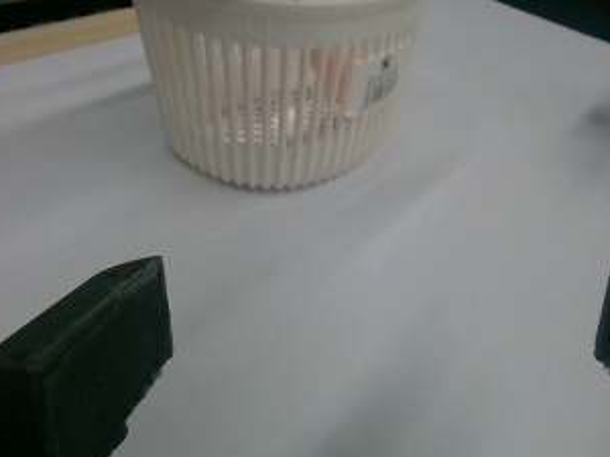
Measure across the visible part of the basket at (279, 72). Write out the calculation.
Actual size ≈ 12.7 cm
Edges: (157, 94), (397, 94)
Size in pixels = 397 - 157 = 240 px
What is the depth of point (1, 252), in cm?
19.5
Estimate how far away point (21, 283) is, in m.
0.186
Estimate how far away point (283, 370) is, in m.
0.176
